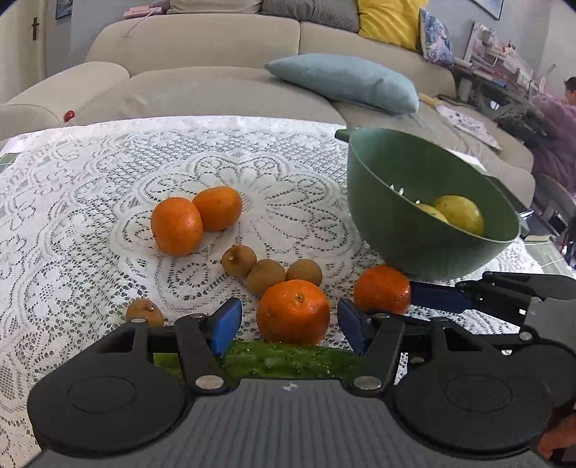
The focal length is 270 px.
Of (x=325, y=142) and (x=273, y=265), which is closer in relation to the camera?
(x=273, y=265)

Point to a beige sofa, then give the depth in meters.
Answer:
[202,83], 0.605 meters

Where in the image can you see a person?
(562,119)

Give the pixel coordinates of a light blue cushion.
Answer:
(346, 81)

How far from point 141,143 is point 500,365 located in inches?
17.49

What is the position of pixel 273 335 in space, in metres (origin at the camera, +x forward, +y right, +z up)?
(0.150, -0.009, -0.055)

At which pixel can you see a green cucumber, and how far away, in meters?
(288, 360), 0.119 meters

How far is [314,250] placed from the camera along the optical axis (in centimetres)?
23.8

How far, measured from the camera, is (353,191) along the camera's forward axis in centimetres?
22.3

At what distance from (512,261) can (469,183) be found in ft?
0.453

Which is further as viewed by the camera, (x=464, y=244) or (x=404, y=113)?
(x=404, y=113)

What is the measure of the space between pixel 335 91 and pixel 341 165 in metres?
0.430

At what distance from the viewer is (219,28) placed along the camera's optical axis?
859mm

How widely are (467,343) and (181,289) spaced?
0.180m

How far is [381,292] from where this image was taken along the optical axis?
0.176 meters

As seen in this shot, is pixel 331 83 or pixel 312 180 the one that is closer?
pixel 312 180

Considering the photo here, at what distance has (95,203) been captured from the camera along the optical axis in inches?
9.20

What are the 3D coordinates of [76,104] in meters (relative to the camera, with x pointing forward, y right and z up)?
(0.501, -0.597, 0.382)

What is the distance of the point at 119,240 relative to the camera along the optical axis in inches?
8.07

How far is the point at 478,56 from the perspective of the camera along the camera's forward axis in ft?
3.766

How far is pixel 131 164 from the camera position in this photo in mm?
298
